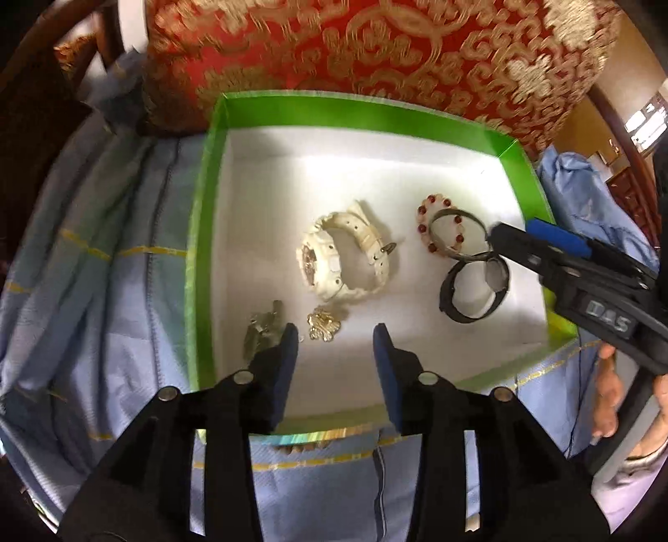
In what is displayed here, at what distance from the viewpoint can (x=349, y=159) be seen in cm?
21.9

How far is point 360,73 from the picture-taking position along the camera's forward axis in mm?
143

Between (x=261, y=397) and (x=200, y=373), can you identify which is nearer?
(x=261, y=397)

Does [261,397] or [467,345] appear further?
[467,345]

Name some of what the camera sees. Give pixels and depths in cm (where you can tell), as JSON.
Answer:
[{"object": "gold brooch", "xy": [322, 326], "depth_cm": 16.5}, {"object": "white watch", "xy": [342, 259]}, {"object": "red bead bracelet", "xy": [438, 227]}, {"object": "green box", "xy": [292, 111], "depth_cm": 16.1}, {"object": "small metal clip", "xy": [263, 329], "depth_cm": 15.8}, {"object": "thin metal bangle", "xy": [459, 234]}]

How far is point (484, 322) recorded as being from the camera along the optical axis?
0.20 meters

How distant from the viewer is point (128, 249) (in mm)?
153

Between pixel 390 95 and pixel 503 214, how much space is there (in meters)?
0.17

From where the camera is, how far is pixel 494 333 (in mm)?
201

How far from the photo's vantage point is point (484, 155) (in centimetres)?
21.9

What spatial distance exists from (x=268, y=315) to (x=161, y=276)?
8.4cm

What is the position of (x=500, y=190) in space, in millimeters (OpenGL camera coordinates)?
(181, 82, -226)

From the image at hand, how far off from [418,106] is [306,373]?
0.715 ft

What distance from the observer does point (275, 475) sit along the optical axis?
0.446ft

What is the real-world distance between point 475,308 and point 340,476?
18.0 centimetres

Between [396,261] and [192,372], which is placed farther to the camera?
[396,261]

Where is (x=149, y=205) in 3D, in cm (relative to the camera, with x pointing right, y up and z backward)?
(-15.0, 4.9, -16.6)

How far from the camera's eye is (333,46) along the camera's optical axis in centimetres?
12.2
